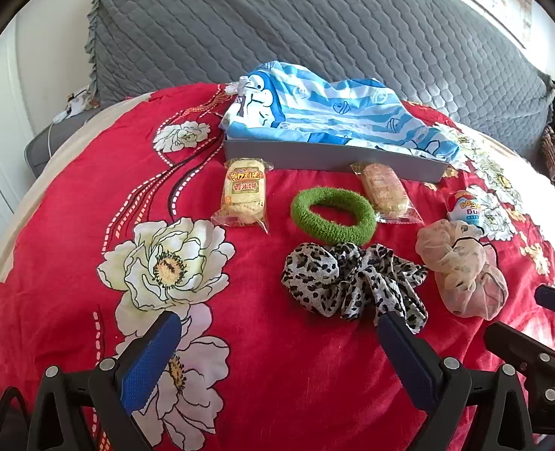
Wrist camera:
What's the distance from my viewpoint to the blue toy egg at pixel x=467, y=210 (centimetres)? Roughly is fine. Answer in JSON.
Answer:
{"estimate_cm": 19}
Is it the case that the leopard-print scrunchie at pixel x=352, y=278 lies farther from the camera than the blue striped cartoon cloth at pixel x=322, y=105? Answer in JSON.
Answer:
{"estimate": false}
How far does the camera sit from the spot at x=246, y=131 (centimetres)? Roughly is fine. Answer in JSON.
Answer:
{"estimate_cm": 24}
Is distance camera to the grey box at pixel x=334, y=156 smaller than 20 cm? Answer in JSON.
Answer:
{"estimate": false}
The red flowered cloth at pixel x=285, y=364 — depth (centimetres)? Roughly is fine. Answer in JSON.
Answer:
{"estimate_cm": 13}
